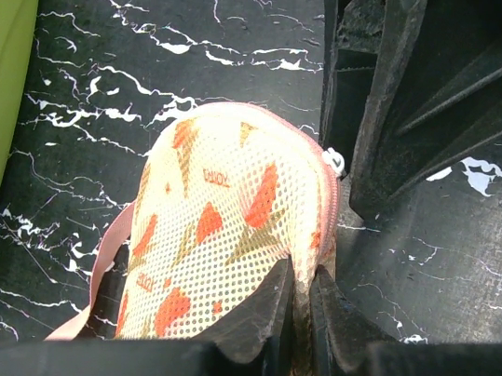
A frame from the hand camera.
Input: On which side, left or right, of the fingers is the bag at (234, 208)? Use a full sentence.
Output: The side of the gripper that the bag is on is the left.
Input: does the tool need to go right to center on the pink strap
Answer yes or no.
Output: no
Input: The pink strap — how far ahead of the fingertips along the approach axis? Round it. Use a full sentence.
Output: The fingertips would draw level with the pink strap after a forward move of 0.10 metres.
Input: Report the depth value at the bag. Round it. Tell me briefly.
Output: The bag lies at roughly 0.17 metres from the camera.
